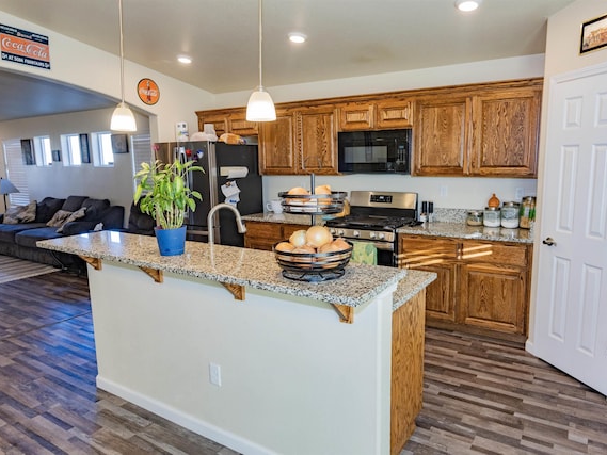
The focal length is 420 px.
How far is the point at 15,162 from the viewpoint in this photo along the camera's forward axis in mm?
9219

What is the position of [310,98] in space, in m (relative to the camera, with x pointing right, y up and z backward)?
(0.09, 1.50, -4.89)

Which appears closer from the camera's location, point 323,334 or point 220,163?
point 323,334

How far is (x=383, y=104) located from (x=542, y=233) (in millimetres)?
1883

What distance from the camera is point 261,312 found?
6.71 feet

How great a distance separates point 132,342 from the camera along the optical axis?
8.87 feet

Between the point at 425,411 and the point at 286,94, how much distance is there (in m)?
3.83

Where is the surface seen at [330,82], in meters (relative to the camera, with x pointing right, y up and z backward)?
(0.30, 1.64, -4.76)

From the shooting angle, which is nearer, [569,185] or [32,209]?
[569,185]

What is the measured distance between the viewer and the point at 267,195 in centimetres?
537

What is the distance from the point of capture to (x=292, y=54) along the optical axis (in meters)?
3.99

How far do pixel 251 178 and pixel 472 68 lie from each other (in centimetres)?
268

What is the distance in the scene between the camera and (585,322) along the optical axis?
276cm

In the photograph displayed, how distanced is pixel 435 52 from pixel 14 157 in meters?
9.16

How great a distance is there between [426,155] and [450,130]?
0.31 m

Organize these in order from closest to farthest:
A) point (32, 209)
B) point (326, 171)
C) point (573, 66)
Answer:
point (573, 66), point (326, 171), point (32, 209)

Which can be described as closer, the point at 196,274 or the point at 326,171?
the point at 196,274

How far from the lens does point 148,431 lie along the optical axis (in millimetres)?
2448

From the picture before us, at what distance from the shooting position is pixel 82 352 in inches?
138

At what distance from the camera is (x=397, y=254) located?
387cm

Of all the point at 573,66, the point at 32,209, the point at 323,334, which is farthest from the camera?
the point at 32,209

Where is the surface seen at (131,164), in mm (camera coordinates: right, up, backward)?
(-2747, 1009, -6845)

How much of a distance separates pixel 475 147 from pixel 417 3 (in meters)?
1.40
